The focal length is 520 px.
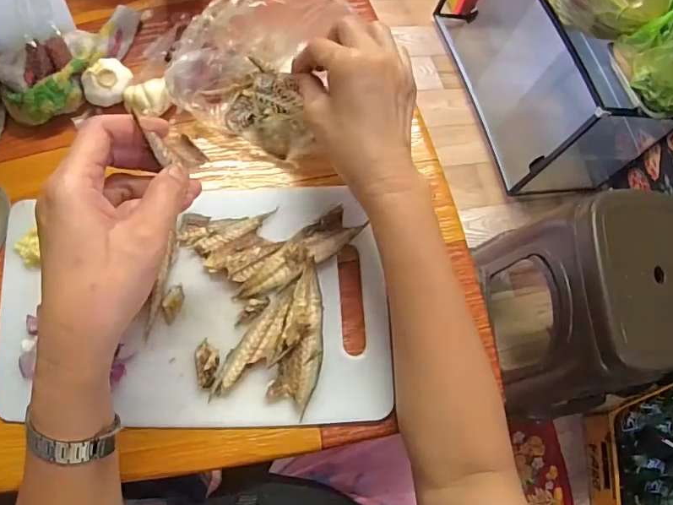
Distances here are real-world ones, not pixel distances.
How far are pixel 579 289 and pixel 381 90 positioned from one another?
573mm

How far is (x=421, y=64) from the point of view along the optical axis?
56.08 inches

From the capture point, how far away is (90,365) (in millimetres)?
246

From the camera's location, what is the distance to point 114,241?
0.24 meters

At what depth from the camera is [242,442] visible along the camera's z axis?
0.38 m

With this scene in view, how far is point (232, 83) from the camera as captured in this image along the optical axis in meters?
0.46

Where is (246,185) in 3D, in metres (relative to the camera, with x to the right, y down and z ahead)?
(-0.078, -0.059, 0.448)

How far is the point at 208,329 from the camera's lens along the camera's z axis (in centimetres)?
39.5

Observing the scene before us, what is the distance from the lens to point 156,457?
37.1cm

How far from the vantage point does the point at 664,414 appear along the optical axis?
3.417ft

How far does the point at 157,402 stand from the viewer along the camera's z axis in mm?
375

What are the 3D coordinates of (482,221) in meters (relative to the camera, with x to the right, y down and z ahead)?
(0.376, -0.077, 1.292)

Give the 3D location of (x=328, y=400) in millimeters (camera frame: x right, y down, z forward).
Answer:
(-4, 114, 393)
